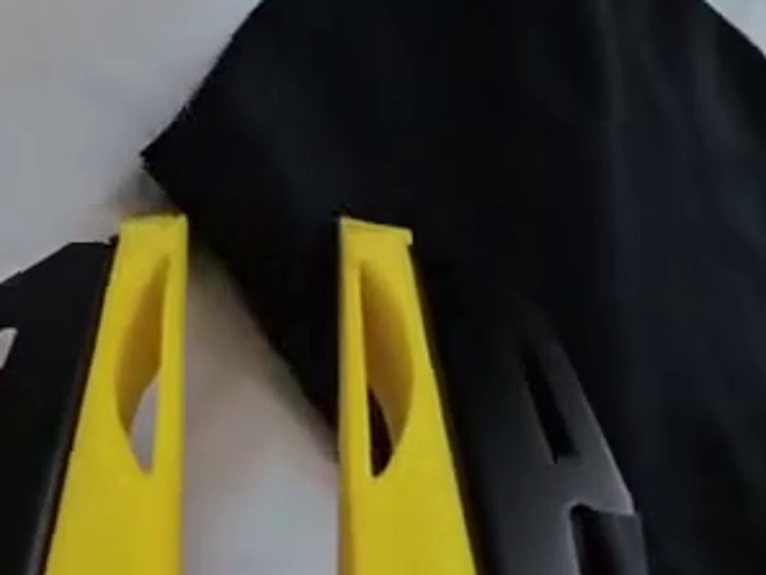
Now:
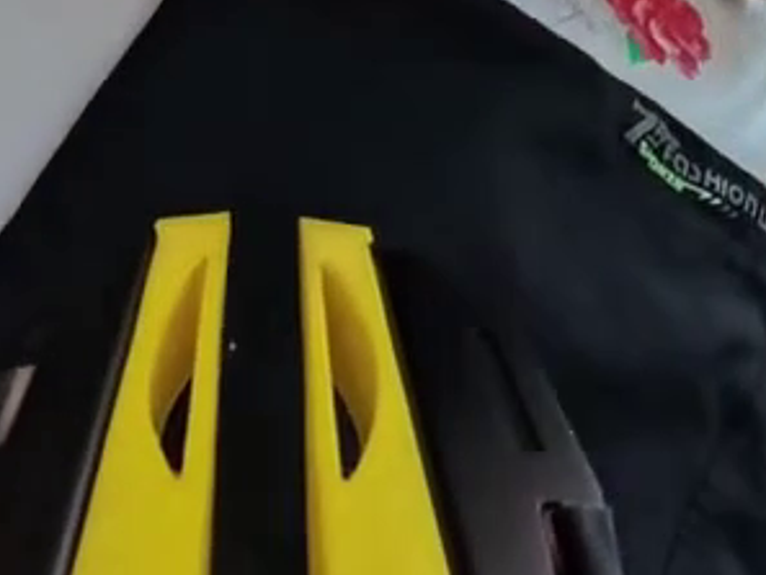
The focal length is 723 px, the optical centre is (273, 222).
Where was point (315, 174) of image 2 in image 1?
[352, 167]
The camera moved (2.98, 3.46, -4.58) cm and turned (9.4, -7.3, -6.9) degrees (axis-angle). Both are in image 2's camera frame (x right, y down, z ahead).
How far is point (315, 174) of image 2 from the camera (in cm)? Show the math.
In image 1: (352, 167)
Lens distortion: small
Without the rotation = (352, 167) rotated by (-9.4, 7.3, 6.9) degrees = (446, 302)
Disparity in x = 446 - 315 = 131 px
Pixels from centre = 446 - 273 = 173 px
Depth = (focal length × move right - pixels from centre × move ahead) / disparity = (723 × 2.98 - 173 × (-4.58)) / 131 = (2154.54 - (-792.34)) / 131 = 2946.88 / 131 = 22.5 cm
